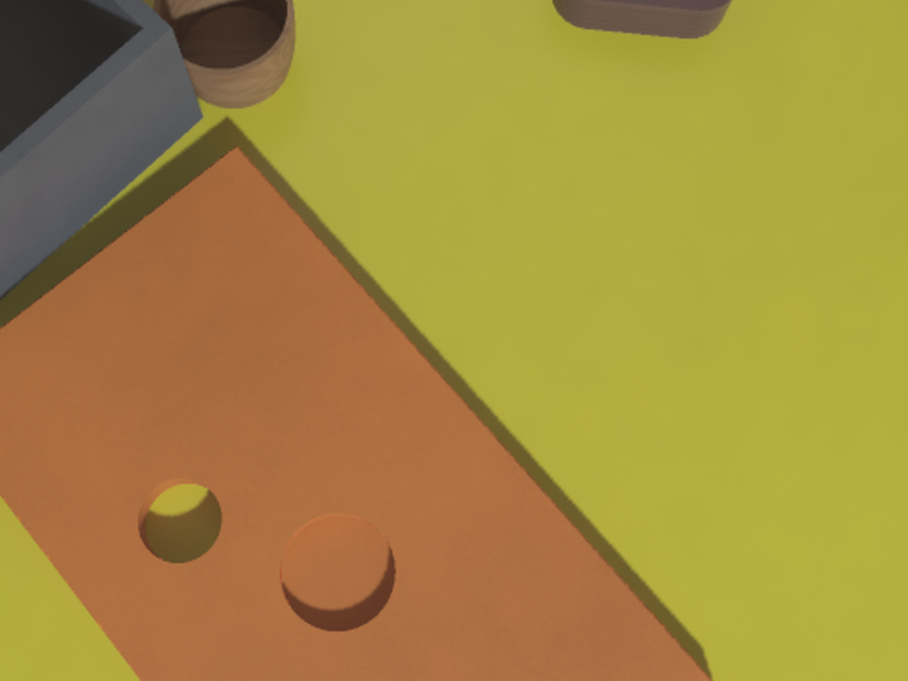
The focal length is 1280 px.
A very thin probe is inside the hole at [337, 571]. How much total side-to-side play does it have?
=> 2.5 cm.
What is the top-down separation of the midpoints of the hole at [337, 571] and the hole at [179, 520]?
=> 3.7 cm.
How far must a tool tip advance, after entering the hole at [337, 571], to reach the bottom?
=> 0.4 cm.
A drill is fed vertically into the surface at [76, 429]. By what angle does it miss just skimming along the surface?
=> 90°.
